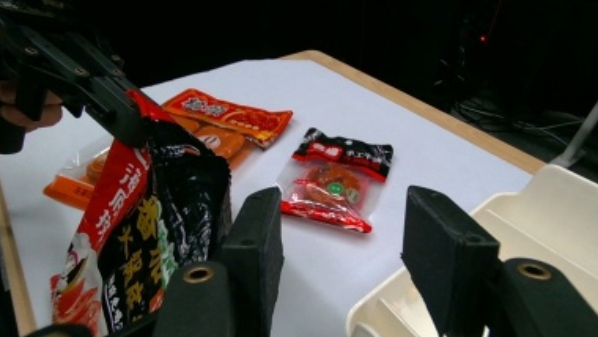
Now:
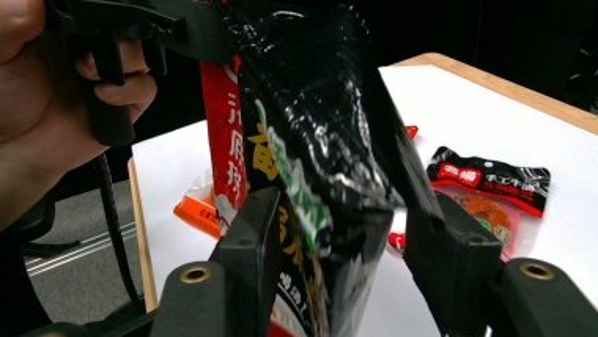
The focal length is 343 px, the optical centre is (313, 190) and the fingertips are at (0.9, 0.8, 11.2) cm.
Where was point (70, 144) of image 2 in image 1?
out of view
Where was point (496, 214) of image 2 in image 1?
[349, 180]
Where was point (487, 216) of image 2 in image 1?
[341, 181]
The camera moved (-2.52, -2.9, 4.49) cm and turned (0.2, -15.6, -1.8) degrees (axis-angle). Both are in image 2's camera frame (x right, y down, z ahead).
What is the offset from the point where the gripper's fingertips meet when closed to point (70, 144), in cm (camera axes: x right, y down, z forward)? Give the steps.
Same point in image 1: out of view, so can't triangulate
Estimated depth: about 22.6 cm
Right of the camera: about -16.2 cm
Down from the camera: about -3.1 cm
Offset = (right, down, depth) - fingertips = (-16.2, -3.1, 22.6) - (0.9, 0.8, 11.2) = (-17.1, -3.9, 11.4) cm
Is that point where the fingertips would close? no
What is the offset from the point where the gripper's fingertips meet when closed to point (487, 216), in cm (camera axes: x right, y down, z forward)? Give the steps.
Same point in image 1: (341, 181)
Lens distortion: small
With the camera's turn undone = (341, 181) rotated by (-0.2, 15.6, 1.8) degrees = (440, 184)
Shift in x = 440 - 487 = -47 px
Pixels from centre = 440 - 313 = 127 px
Depth = (focal length * move right - pixels from centre * move ahead) / shift = (343 * (-2.52) - 127 * 4.49) / (-47) = (-864.36 - 570.23) / (-47) = -1434.59 / (-47) = 30.5 cm
Right of the camera = (x - centre x) * depth / focal length = (487 - 313) * 30.5 / 343 = 15.5 cm
Down from the camera = (y - centre y) * depth / focal length = (216 - 190) * 30.5 / 343 = 2.3 cm
Offset = (right, down, depth) - fingertips = (15.5, 2.3, 30.5) - (0.9, 0.8, 11.2) = (14.6, 1.5, 19.3) cm
Is that point where the fingertips would close? no
